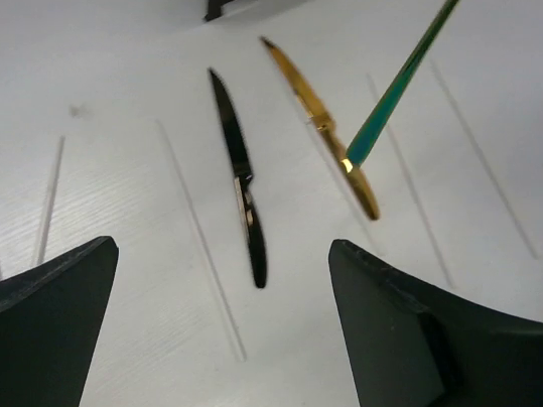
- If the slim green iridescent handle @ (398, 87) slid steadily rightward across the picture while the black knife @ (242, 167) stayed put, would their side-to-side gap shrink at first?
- no
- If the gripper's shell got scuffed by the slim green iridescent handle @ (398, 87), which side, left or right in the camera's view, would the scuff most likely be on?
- right
